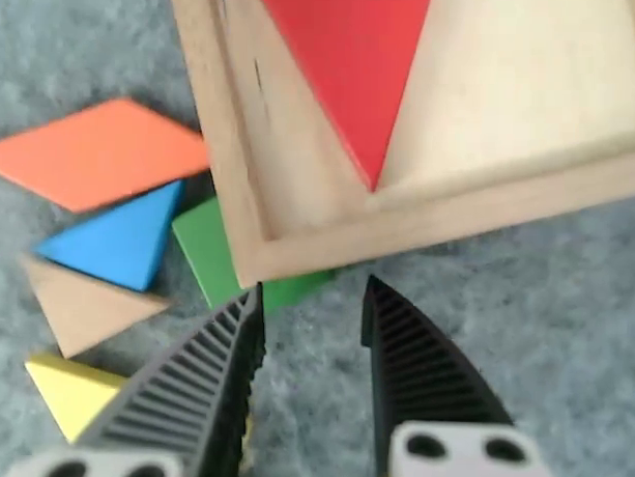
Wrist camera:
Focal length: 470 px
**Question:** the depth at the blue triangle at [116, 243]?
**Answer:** approximately 13.4 centimetres

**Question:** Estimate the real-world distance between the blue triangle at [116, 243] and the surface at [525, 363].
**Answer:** approximately 12.4 centimetres

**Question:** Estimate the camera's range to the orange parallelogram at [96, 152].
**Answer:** approximately 13.1 centimetres

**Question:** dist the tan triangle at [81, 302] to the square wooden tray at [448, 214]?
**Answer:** approximately 10.8 centimetres

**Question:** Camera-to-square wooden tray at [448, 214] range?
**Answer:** approximately 11.9 centimetres

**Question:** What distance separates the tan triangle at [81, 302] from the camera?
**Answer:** approximately 13.8 centimetres

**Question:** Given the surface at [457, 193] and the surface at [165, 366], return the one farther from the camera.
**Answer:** the surface at [457, 193]

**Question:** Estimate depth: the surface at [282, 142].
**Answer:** approximately 13.0 centimetres

